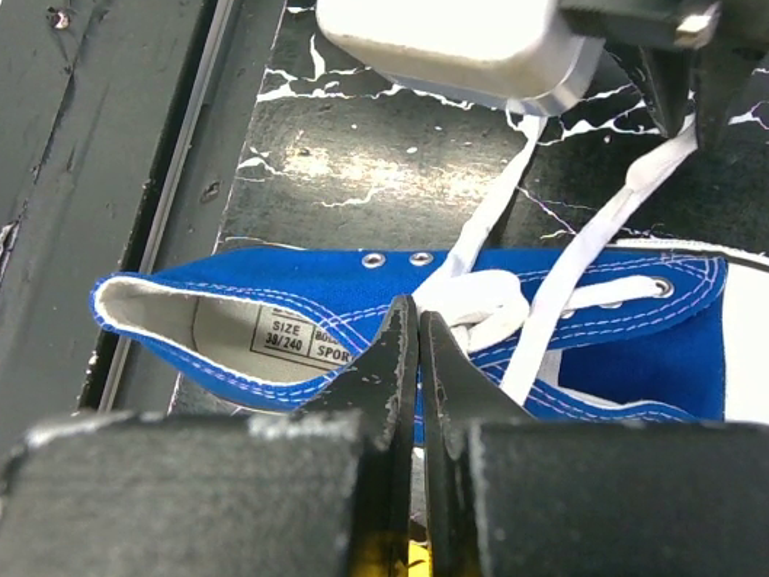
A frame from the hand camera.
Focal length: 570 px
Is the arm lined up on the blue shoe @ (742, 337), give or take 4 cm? No.
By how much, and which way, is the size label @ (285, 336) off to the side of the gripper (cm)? left: 5.5
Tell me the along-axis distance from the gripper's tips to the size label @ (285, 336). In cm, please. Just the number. 4.0
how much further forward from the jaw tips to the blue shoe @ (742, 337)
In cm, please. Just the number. 1.1
